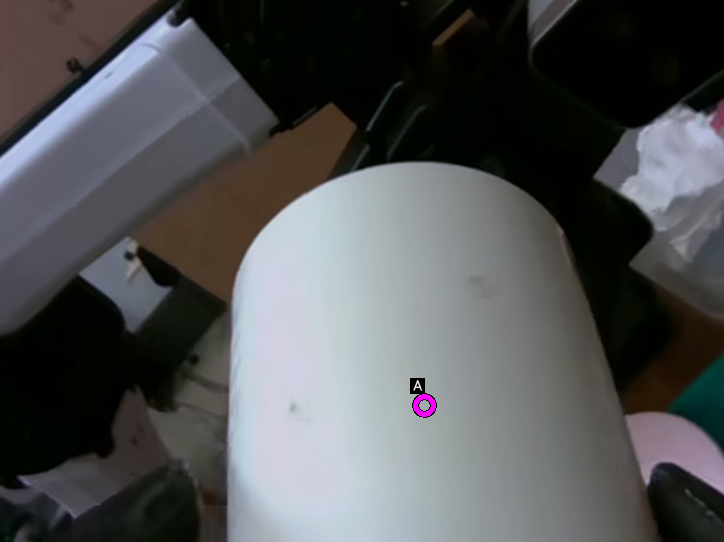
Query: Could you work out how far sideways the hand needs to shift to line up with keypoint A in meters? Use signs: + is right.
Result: 0.001
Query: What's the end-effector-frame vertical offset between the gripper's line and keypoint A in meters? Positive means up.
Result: 0.022
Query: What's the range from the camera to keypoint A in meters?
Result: 0.080
